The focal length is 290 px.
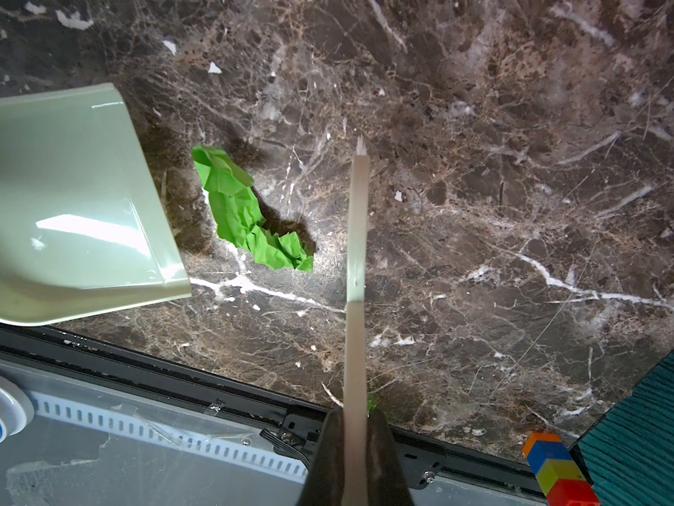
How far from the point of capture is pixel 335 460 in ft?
0.231

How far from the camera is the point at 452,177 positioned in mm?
215

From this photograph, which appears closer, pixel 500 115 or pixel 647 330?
pixel 500 115

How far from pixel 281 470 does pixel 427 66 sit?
42.8 cm

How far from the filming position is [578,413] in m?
0.303

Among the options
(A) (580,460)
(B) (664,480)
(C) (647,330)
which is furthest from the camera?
(A) (580,460)

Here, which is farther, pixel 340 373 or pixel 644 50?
pixel 340 373

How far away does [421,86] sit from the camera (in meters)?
0.194

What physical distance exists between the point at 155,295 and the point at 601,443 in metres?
0.545

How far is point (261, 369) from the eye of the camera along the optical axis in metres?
0.299

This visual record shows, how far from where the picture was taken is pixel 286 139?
0.212 metres

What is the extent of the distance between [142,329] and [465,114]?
0.330 meters

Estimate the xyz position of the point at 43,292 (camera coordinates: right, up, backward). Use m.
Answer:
(-0.210, -0.027, -0.217)

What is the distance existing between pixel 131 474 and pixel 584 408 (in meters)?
0.551

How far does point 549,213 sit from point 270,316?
0.827 feet

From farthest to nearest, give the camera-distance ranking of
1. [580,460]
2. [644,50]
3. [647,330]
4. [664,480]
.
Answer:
1. [580,460]
2. [664,480]
3. [647,330]
4. [644,50]

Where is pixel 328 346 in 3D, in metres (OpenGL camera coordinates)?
(-0.008, -0.087, -0.283)

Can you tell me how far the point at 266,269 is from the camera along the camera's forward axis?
0.832 feet

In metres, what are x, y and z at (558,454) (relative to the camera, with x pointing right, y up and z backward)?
(0.245, -0.208, -0.297)

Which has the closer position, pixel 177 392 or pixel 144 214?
pixel 144 214

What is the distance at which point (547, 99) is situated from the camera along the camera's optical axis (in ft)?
0.631

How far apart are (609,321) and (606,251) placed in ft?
0.238

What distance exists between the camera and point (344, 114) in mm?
203
